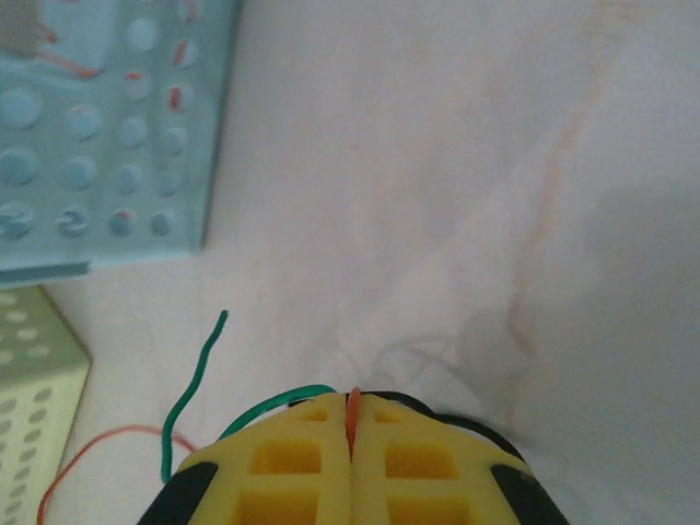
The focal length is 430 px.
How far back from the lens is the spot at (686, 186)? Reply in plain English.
Seen from the camera, the spot at (686, 186) lies at a depth of 9.1 centimeters.
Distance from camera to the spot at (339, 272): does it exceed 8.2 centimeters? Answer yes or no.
yes
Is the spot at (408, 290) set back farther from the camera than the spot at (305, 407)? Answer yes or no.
yes
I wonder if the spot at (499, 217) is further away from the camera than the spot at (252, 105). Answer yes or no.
no
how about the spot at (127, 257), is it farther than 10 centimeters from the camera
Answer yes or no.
yes
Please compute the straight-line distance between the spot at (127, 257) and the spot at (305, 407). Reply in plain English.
From the spot at (127, 257) to the spot at (305, 407) it is 9.8 centimeters.
